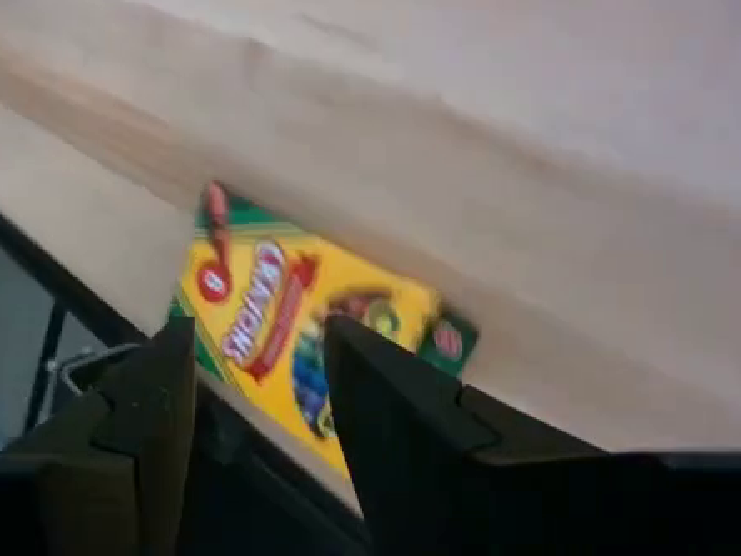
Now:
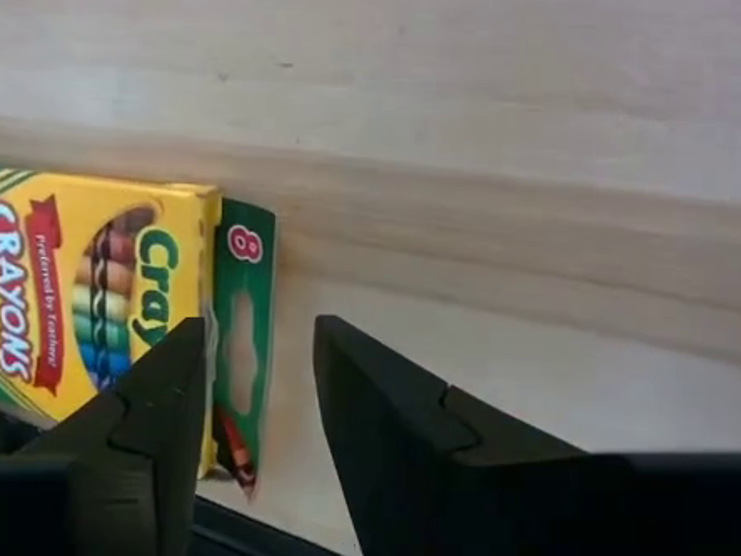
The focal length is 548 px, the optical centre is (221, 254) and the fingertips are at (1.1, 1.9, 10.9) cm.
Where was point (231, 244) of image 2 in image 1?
[437, 335]
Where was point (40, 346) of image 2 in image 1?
[262, 348]
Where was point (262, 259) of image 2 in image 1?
[459, 359]
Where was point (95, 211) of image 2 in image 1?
[347, 276]
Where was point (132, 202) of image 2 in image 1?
[377, 281]
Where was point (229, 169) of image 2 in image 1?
[457, 288]
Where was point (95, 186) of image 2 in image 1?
[354, 260]
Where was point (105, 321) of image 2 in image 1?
[320, 350]
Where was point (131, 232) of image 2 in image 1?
[367, 300]
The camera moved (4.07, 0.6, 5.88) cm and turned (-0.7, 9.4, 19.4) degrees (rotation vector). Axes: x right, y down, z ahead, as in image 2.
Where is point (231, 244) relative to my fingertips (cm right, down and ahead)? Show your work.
Match in image 1: (437, 335)
Lens distortion: small
Without the rotation = (437, 335) rotated by (0.7, -9.4, -19.4) degrees = (352, 267)
Shift in x = 352 - 231 = 121 px
Pixels from centre = 352 - 221 = 131 px
Depth = (focal length × move right - pixels from centre × move ahead) / shift = (548 × 4.07 - 131 × 5.88) / 121 = (2230.36 - 770.28) / 121 = 1460.08 / 121 = 12.1 cm
Right of the camera = (x - centre x) × depth / focal length = (231 - 221) × 12.1 / 548 = 0.2 cm
Down from the camera = (y - centre y) × depth / focal length = (244 - 254) × 12.1 / 548 = -0.2 cm
Offset = (right, down, depth) - fingertips = (0.2, -0.2, 12.1) - (1.1, 1.9, 10.9) = (-0.9, -2.1, 1.2) cm
Is that point where the fingertips would close? no
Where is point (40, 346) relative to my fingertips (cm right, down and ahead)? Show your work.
Match in image 1: (262, 348)
Lens distortion: small
Without the rotation = (262, 348) rotated by (0.7, -9.4, -19.4) degrees = (201, 337)
Shift in x = 201 - 40 = 161 px
Pixels from centre = 201 - 221 = -20 px
Depth = (focal length × move right - pixels from centre × move ahead) / shift = (548 × 4.07 - (-20) × 5.88) / 161 = (2230.36 - (-117.6)) / 161 = 2347.96 / 161 = 14.6 cm
Right of the camera = (x - centre x) × depth / focal length = (40 - 221) × 14.6 / 548 = -4.8 cm
Down from the camera = (y - centre y) × depth / focal length = (346 - 254) × 14.6 / 548 = 2.5 cm
Offset = (right, down, depth) - fingertips = (-4.8, 2.5, 14.6) - (1.1, 1.9, 10.9) = (-5.9, 0.6, 3.7) cm
Is that point where the fingertips would close? no
